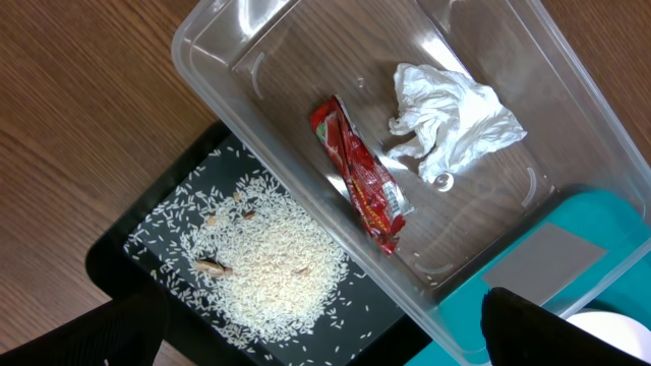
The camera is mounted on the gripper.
**Question:** Find the depth of the white tissue. (Unit: inches) Return JSON.
**Answer:** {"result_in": 9.7}

**Question:** What is the longest measurement of the red wrapper? (Unit: inches) Return JSON.
**Answer:** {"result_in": 5.2}

